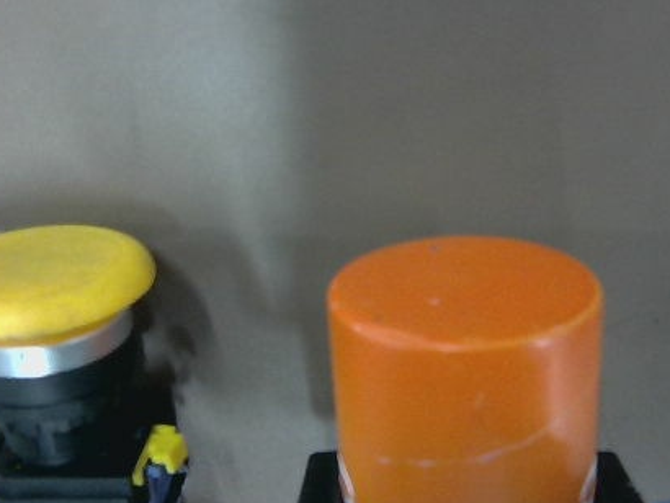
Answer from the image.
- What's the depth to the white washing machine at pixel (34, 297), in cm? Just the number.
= not in this picture
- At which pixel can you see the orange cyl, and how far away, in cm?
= (463, 382), 11.0 cm
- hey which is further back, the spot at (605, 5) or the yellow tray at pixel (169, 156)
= no yellow tray visible
